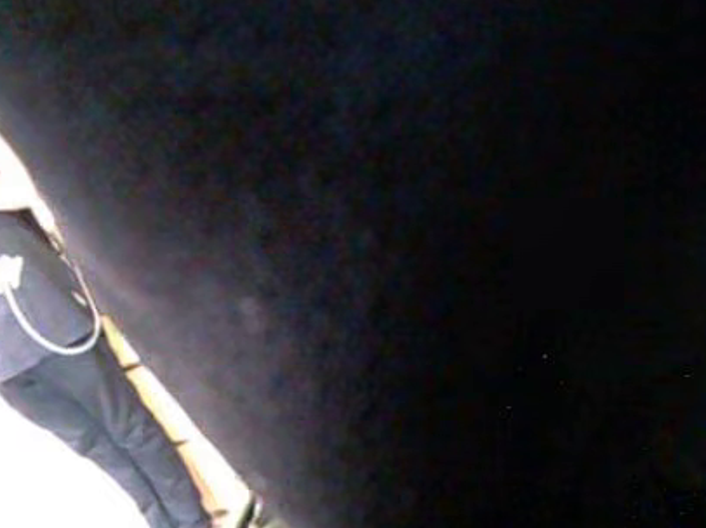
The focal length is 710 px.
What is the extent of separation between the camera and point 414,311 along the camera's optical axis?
0.069 metres

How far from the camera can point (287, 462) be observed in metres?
0.071

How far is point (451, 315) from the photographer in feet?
0.228

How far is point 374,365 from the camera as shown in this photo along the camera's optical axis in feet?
0.224

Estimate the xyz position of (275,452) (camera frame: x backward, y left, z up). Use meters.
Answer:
(-0.072, 0.008, -0.019)

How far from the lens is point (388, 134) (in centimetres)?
6.9

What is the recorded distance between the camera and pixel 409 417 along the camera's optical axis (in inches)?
2.68

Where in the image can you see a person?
(106, 405)

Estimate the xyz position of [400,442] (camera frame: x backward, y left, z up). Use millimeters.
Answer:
(-68, -5, -17)

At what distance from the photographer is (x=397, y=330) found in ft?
0.224

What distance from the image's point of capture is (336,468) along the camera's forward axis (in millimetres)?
69
